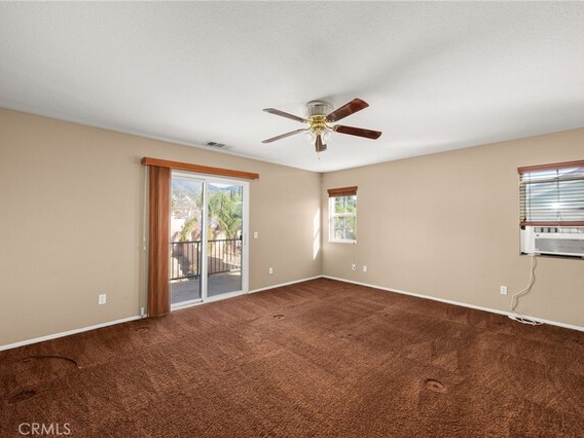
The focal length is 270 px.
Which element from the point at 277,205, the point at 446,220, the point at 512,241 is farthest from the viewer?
the point at 277,205

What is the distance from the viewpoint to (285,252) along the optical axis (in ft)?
18.9

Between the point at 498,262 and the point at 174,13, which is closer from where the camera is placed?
the point at 174,13

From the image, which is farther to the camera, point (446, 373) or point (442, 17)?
point (446, 373)

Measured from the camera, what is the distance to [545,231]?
3561mm

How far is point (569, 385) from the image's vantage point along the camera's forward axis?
2184mm

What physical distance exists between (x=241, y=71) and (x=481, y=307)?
4.64 metres

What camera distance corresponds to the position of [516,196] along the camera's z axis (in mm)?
3764

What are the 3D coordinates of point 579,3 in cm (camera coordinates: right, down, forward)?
(162, -121, 145)

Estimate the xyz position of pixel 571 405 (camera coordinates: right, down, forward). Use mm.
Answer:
(2103, 1405, 1941)

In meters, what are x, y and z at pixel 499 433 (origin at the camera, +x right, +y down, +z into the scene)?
(1.36, 1.41, 1.71)

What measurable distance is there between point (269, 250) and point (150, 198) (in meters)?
2.39

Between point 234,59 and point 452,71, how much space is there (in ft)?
5.70

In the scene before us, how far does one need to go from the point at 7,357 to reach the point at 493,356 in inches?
193

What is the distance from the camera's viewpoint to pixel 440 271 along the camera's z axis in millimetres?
4559

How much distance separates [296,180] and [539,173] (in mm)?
4096

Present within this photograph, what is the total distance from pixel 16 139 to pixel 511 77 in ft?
16.3

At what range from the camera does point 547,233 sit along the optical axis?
3543 millimetres

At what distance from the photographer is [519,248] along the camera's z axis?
12.3ft

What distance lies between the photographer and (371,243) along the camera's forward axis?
18.2ft

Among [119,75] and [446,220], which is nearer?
[119,75]

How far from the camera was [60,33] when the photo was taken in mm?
1823

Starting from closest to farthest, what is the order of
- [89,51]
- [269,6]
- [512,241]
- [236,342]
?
[269,6] < [89,51] < [236,342] < [512,241]
